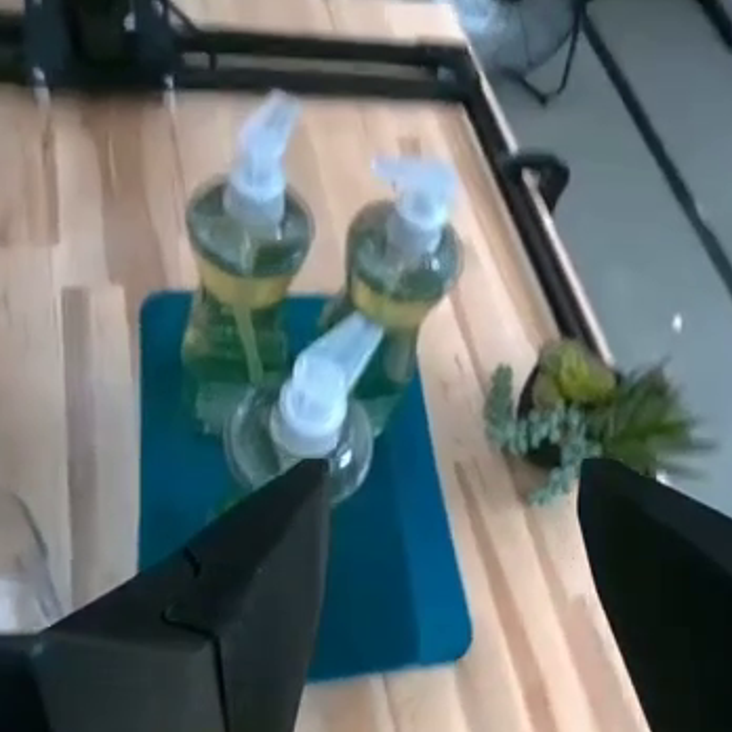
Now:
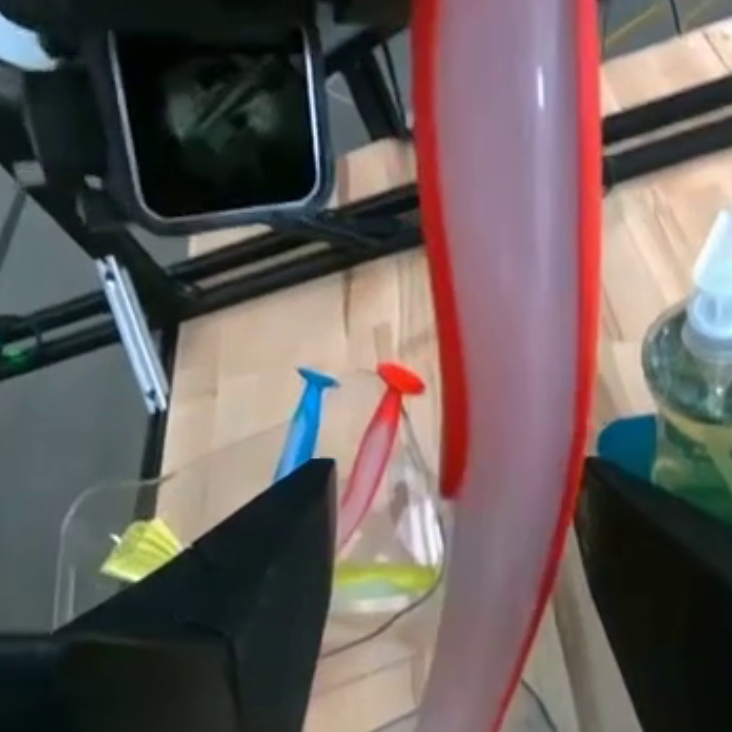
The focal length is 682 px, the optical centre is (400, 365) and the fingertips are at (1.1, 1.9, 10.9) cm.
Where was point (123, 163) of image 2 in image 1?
out of view
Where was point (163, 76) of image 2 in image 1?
out of view
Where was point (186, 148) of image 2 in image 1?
out of view
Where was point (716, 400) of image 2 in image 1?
[243, 254]
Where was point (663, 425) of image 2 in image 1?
[198, 293]
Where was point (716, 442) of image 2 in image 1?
[240, 302]
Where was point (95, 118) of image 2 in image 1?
out of view
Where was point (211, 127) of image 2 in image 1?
out of view
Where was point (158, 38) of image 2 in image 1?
out of view
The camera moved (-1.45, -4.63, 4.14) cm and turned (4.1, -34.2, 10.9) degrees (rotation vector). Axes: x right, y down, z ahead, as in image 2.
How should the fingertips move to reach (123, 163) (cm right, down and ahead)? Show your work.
In image 1: out of view, so can't triangulate
Depth by eye ≈ 14.2 cm
Right of the camera = (x - centre x) * depth / focal length = (123 - 400) * 14.2 / 682 = -5.8 cm
Down from the camera = (y - centre y) * depth / focal length = (163 - 365) * 14.2 / 682 = -4.2 cm
Offset = (right, down, depth) - fingertips = (-5.8, -4.2, 14.2) - (1.1, 1.9, 10.9) = (-6.9, -6.1, 3.3) cm
Between the fingers? no
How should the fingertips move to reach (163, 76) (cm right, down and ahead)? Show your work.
In image 1: out of view, so can't triangulate
Depth by eye ≈ 14.4 cm
Right of the camera = (x - centre x) * depth / focal length = (163 - 400) * 14.4 / 682 = -5.0 cm
Down from the camera = (y - centre y) * depth / focal length = (76 - 365) * 14.4 / 682 = -6.1 cm
Offset = (right, down, depth) - fingertips = (-5.0, -6.1, 14.4) - (1.1, 1.9, 10.9) = (-6.1, -8.0, 3.5) cm
Between the fingers? no
